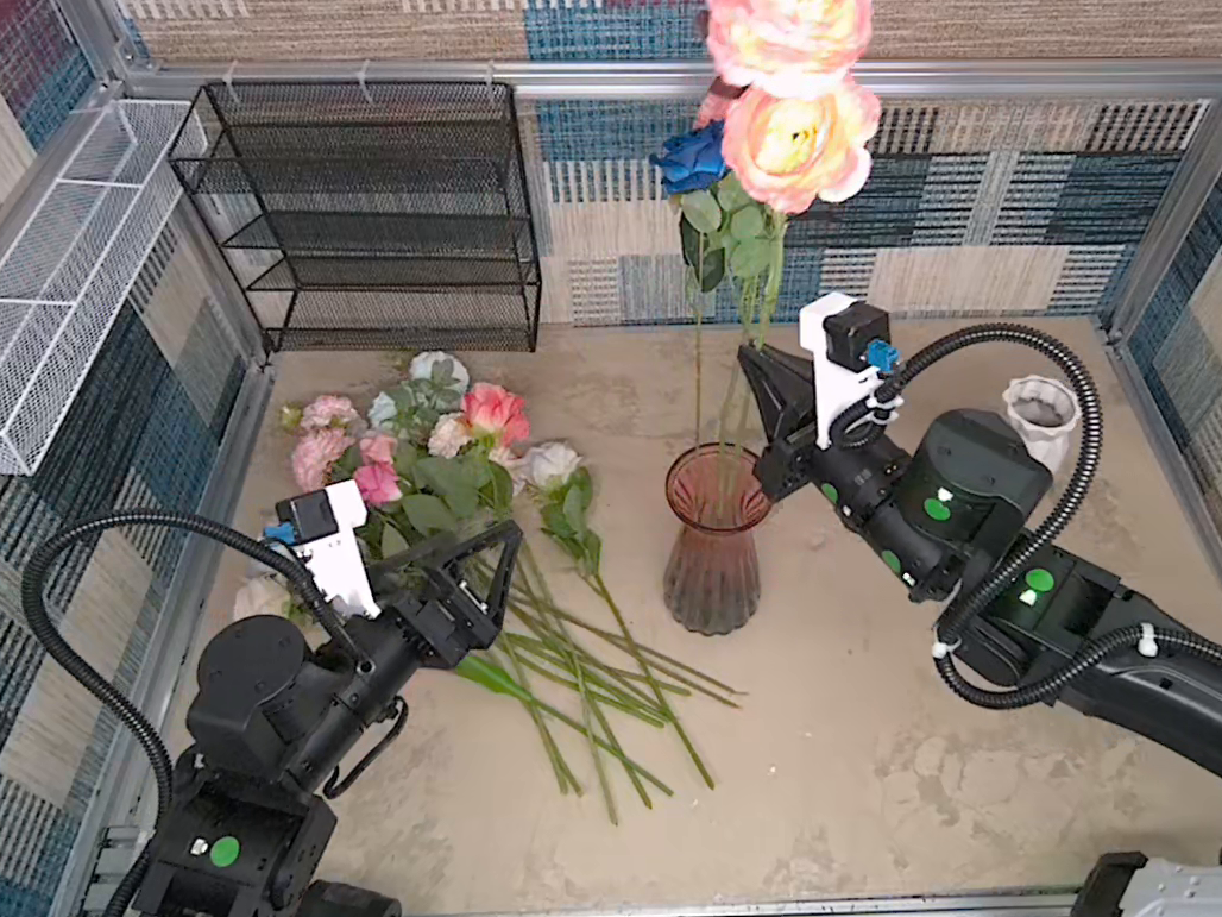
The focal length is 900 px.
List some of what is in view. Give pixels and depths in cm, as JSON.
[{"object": "black wire mesh shelf", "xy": [354, 217], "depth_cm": 112.7}, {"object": "white wire mesh tray", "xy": [76, 249], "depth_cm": 83.4}]
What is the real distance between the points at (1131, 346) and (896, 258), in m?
0.37
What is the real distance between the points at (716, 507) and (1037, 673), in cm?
38.1
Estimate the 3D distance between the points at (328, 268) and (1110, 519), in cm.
101.2
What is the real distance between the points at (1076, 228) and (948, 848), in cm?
78.9
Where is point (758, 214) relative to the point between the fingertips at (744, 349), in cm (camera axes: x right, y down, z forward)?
2.2, -12.0, 10.6
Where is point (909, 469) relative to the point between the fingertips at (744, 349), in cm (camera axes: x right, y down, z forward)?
8.0, 7.8, -13.8
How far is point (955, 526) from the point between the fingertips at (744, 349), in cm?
21.1
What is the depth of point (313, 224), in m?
1.13
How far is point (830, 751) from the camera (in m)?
0.87
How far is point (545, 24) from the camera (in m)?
0.94
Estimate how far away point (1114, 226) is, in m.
1.17
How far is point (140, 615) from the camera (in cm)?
97.1
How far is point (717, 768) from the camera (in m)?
0.86
